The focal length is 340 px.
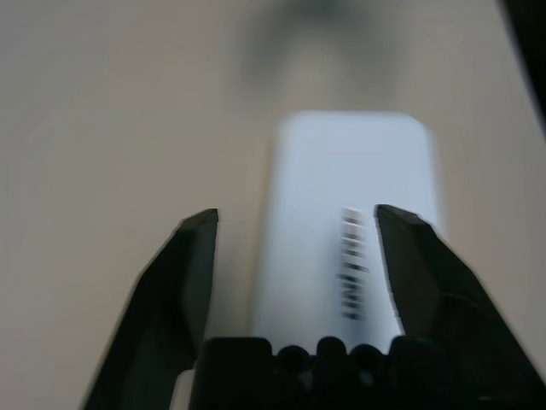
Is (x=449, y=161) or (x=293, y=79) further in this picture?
(x=293, y=79)

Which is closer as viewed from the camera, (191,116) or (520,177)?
(520,177)

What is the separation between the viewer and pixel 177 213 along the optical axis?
0.215 m

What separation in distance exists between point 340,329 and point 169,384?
10.9 cm

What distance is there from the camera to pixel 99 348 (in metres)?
0.180

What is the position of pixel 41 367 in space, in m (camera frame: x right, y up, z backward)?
(-0.124, -0.086, -0.179)

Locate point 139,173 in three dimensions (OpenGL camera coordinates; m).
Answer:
(-0.093, 0.023, -0.233)

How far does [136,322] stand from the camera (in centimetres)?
7.0

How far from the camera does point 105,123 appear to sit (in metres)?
0.258

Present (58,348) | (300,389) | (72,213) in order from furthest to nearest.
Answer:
(72,213)
(58,348)
(300,389)

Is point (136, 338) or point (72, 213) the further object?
point (72, 213)

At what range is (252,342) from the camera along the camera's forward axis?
0.064 metres

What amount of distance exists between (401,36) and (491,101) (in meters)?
0.090

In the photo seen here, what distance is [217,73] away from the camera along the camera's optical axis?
273 millimetres

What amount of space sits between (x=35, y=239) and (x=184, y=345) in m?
0.187

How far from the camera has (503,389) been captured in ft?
0.199

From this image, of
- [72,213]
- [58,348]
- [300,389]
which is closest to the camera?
[300,389]

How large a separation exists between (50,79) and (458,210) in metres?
0.333

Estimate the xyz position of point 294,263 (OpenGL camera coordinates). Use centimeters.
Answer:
(1.2, -3.2, -18.8)

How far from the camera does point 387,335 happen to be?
16.4cm

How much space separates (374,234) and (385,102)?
10.8cm

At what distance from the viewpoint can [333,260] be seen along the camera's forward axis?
187 millimetres

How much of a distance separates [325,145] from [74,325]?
18.5 centimetres
